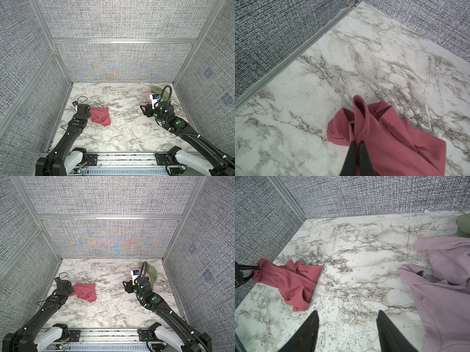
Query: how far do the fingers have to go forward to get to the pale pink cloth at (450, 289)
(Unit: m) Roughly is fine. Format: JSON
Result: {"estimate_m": 0.10}
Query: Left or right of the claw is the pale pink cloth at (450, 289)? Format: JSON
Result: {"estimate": "right"}
